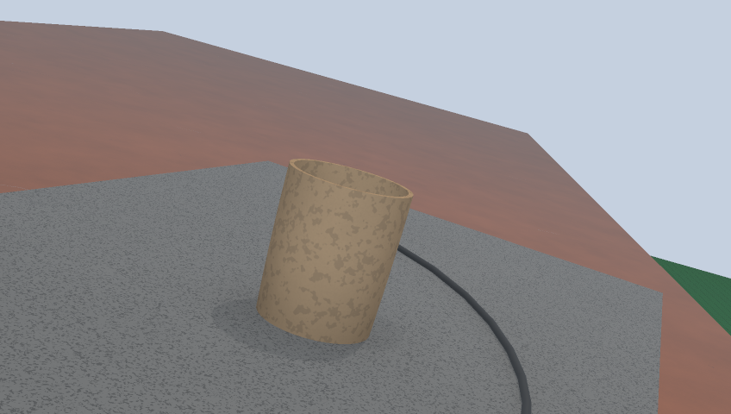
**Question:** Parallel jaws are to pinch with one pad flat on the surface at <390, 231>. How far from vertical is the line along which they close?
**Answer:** 89°

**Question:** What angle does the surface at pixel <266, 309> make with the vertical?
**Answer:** 3°

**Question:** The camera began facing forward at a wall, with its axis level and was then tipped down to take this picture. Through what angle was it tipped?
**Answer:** 11°

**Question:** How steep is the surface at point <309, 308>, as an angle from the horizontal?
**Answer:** 88°

